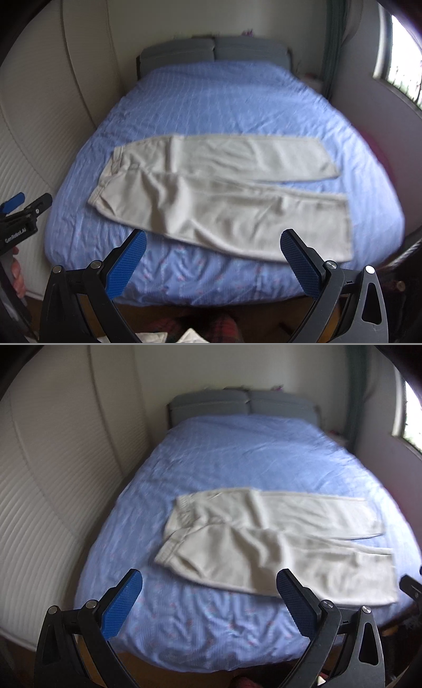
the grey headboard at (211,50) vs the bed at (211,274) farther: The grey headboard
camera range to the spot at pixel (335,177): 48.3 centimeters
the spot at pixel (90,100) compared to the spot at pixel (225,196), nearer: The spot at pixel (225,196)
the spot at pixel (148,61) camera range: 141.0 centimeters
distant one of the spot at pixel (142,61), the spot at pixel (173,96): The spot at pixel (142,61)
